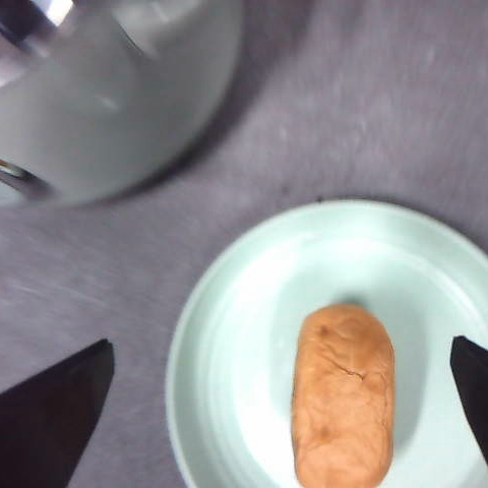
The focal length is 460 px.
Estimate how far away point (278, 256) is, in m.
0.28
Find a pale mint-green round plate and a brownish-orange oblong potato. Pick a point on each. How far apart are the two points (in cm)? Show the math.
Pale mint-green round plate: at (387, 258), depth ≈ 26.9 cm
Brownish-orange oblong potato: at (342, 401), depth ≈ 21.3 cm
Gap across the image ≈ 7.2 cm
Depth gap = 26.9 − 21.3 = 5.6 cm
Straight-line distance = √(gap across the image² + depth gap²) = √(7.2² + 5.6²) = 9.1 cm
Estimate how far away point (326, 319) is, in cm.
23.3
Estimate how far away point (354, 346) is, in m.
0.22
